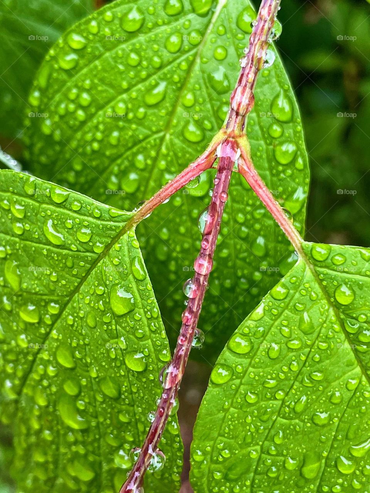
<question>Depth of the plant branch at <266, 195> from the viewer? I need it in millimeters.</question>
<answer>87</answer>
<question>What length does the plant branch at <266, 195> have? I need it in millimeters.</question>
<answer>16</answer>
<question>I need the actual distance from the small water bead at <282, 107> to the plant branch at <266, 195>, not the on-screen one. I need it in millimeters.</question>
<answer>16</answer>
